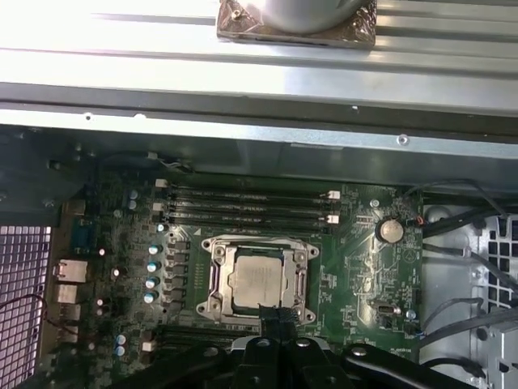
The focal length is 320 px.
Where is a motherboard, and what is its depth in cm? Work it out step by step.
Location: (180, 255)
Endpoints: (59, 278), (419, 283)
Apparent size = √((419 − 59)² + (283 − 278)²) = 360 px
Physical size ≈ 30.5 cm
Depth = focal length × physical size / apparent size = 320 × 30.5 / 360 = 27.1 cm
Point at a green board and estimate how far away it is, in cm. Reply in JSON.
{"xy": [358, 271], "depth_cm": 28.4}
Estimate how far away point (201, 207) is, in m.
0.288
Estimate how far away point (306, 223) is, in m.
0.287
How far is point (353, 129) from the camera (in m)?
0.141
